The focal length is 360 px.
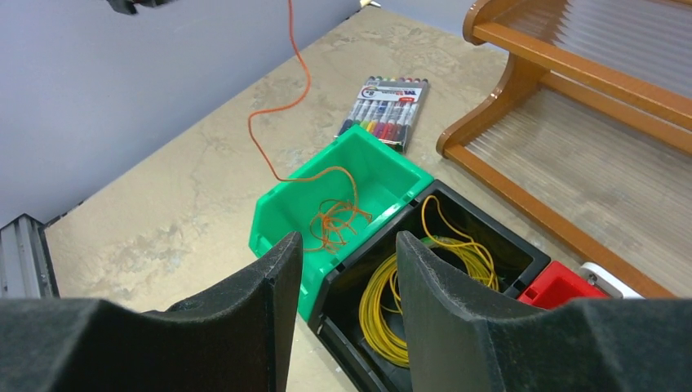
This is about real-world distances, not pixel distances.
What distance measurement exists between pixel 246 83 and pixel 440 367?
705mm

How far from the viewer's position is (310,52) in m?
0.660

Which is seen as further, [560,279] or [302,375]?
[302,375]

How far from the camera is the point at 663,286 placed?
0.967ft

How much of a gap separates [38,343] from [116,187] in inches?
25.56

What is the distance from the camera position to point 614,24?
366 millimetres

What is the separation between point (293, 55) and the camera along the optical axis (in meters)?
0.667

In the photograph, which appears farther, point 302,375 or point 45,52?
point 45,52

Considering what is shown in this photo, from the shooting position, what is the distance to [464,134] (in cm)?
43.2

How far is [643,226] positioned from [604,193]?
47 millimetres

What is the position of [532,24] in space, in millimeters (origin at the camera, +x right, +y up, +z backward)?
(186, 183, -364)

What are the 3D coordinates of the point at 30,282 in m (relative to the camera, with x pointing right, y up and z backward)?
(-0.451, -0.112, -0.491)

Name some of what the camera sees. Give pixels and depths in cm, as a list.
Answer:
- black bin (506,237): 29.0 cm
- green bin (270,216): 38.5 cm

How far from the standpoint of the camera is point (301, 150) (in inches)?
20.42

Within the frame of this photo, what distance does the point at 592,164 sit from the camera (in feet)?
1.299

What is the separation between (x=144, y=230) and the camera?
1.649 feet

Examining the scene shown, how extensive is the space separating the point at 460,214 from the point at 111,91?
1.845 feet

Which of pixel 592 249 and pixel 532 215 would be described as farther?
pixel 532 215
